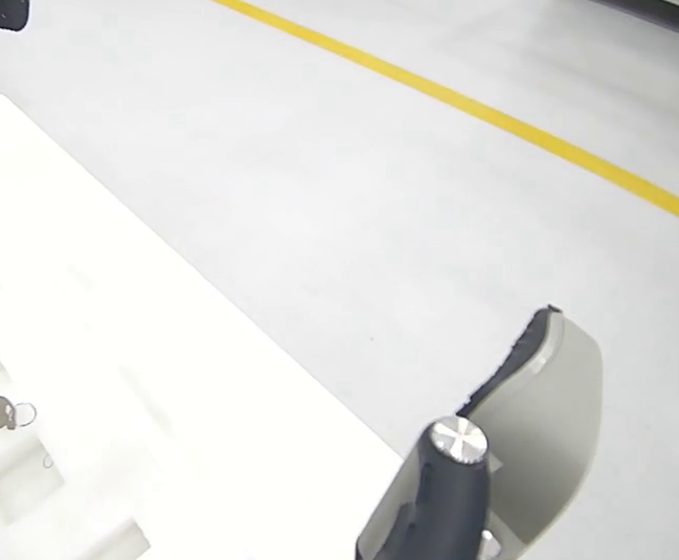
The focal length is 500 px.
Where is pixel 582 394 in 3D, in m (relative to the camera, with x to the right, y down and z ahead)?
(0.040, 0.019, 0.095)

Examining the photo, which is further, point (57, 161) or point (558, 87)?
point (558, 87)

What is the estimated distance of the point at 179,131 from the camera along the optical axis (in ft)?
5.371

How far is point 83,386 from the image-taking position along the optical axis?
358 mm

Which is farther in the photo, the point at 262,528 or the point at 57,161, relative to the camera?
the point at 57,161

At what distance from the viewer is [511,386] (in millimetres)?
96

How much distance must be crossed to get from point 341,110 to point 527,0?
1421 millimetres

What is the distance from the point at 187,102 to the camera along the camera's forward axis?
1.750 metres

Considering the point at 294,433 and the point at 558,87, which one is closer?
the point at 294,433

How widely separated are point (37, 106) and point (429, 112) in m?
1.425

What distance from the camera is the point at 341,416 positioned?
417 millimetres

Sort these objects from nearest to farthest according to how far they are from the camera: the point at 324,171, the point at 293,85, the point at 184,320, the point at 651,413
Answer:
the point at 184,320, the point at 651,413, the point at 324,171, the point at 293,85

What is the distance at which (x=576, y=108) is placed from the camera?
205.9cm

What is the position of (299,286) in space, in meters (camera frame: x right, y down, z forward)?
(-0.109, 0.017, 1.299)

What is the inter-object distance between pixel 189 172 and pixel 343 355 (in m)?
0.772

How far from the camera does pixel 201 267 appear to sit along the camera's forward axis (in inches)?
50.36

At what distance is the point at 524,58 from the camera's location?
2.261 meters

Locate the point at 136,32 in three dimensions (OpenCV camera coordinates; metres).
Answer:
(-0.869, -1.085, 2.031)

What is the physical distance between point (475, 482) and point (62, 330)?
39.7 cm

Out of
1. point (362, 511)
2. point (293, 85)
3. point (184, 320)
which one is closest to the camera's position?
point (362, 511)

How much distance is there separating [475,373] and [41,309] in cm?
102.0

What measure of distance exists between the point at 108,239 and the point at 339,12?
222.1cm

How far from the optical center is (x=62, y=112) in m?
1.617
